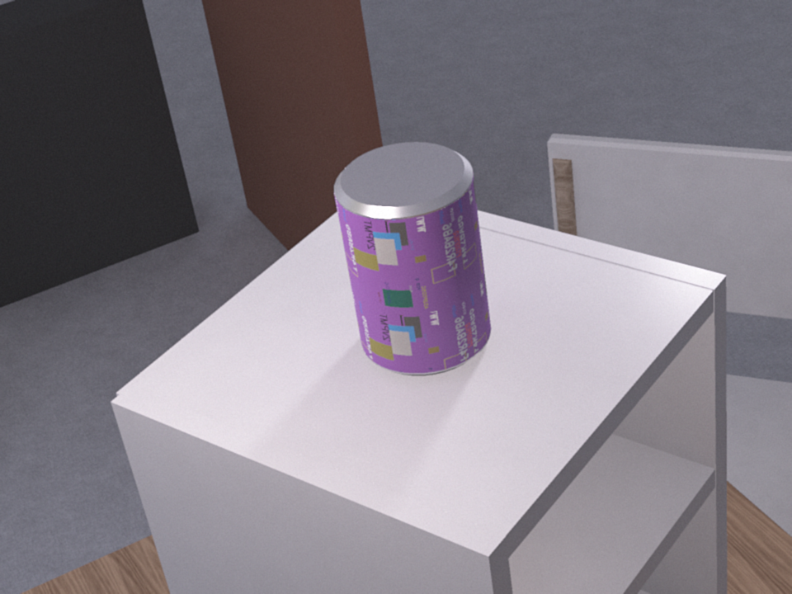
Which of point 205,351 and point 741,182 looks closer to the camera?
point 205,351

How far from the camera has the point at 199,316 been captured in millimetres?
3334

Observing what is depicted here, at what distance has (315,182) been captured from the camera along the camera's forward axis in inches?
122.65

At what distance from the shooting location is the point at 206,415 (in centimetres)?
81.4

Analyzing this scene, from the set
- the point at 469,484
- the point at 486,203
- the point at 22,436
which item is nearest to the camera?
the point at 469,484

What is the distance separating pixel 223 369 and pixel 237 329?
0.037m

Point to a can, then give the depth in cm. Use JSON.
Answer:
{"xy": [414, 257], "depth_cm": 76.8}

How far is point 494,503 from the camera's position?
0.728 m

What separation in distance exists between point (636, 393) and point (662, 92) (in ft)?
10.530

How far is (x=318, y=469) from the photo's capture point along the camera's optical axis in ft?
2.509

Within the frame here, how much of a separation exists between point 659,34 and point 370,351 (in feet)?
11.556

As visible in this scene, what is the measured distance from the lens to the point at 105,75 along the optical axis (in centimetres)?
331.8

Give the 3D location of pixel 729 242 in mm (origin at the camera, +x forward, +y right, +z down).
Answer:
(2059, 463, -75)

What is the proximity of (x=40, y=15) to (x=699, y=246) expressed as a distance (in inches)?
68.55

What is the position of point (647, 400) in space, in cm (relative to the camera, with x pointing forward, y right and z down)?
(92.8, 15.7, 6.5)

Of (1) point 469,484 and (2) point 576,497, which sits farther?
(2) point 576,497

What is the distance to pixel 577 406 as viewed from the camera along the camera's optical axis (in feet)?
2.557

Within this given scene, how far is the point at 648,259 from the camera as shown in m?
0.879
